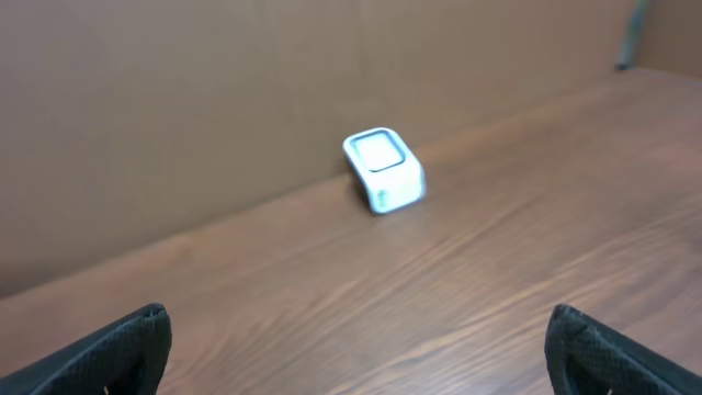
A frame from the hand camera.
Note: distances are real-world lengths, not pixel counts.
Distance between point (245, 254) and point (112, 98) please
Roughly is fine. ~286 millimeters
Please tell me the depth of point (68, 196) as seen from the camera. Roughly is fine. ~530 millimeters
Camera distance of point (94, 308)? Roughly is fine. ~489 millimeters
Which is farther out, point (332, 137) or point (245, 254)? point (332, 137)
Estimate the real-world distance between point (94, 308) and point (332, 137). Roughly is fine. ~447 millimeters
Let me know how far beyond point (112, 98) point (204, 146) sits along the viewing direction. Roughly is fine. ~78 millimeters
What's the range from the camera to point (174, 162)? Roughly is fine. ~564 millimeters
